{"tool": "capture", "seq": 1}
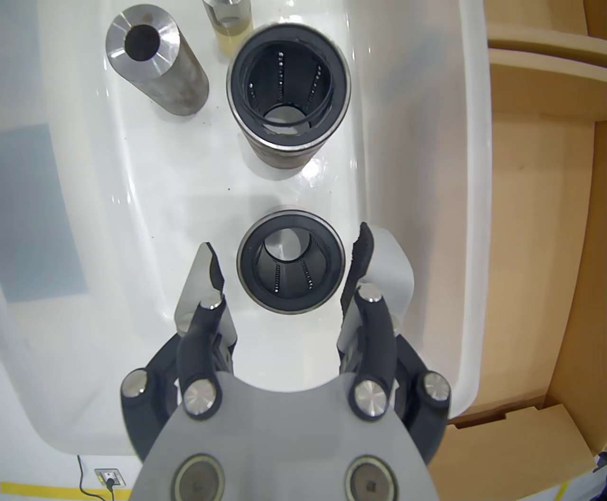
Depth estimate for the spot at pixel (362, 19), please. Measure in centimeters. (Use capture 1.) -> Roughly 13.7 centimetres.
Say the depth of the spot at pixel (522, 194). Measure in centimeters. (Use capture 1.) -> Roughly 17.7 centimetres.
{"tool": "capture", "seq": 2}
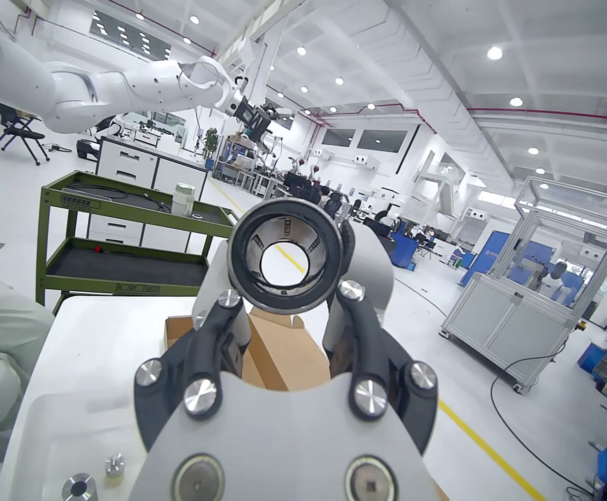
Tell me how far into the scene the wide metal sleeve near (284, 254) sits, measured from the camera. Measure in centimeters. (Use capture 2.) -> Roughly 321.7 centimetres.
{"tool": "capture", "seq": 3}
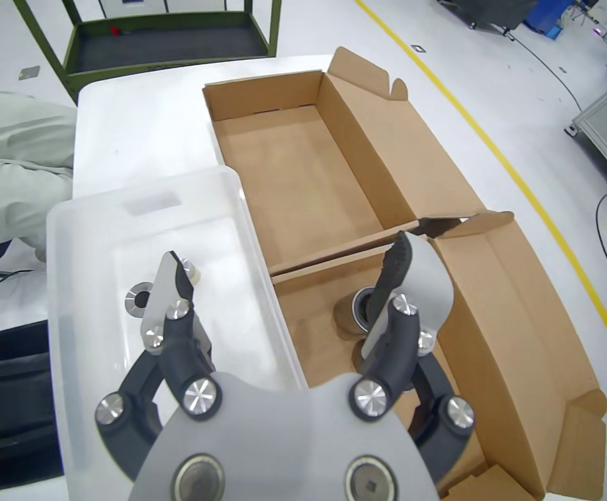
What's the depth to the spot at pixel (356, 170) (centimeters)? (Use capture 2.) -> Roughly 725.7 centimetres.
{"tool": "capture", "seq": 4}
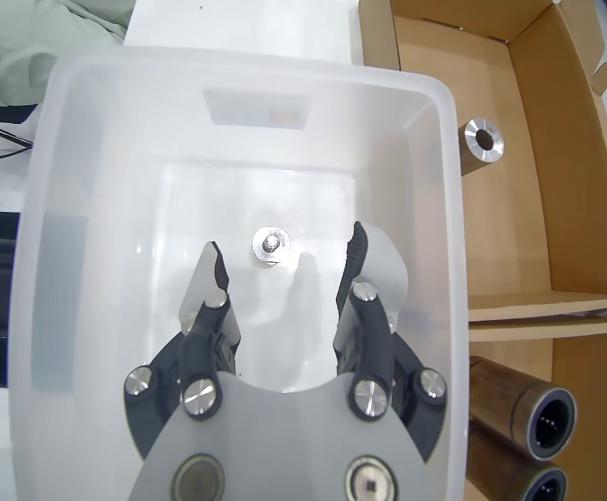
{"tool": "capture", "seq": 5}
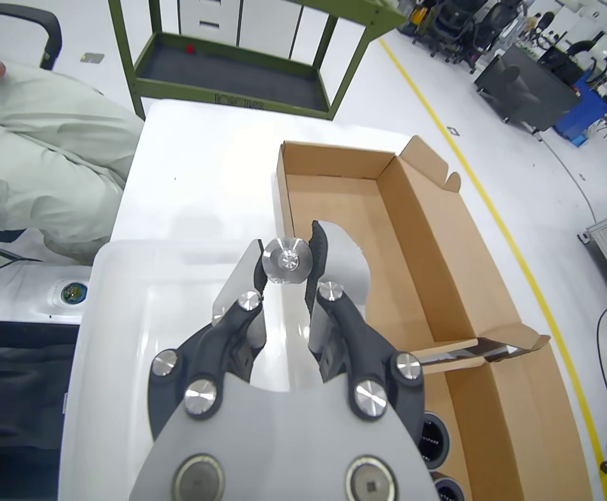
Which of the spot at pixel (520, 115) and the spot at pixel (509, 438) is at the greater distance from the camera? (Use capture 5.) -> The spot at pixel (520, 115).
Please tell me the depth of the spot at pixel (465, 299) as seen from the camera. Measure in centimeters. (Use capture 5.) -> Roughly 30.0 centimetres.
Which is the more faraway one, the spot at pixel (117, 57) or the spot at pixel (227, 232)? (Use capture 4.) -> The spot at pixel (227, 232).
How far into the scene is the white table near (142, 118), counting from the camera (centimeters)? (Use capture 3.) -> Roughly 39.4 centimetres.
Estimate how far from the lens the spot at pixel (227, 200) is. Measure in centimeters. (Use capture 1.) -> Roughly 17.0 centimetres.
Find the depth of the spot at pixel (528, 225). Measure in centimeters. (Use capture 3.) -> Roughly 124.4 centimetres.
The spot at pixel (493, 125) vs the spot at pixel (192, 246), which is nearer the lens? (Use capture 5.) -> The spot at pixel (192, 246).
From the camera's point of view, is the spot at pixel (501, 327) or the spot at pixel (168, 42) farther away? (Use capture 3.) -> The spot at pixel (168, 42).
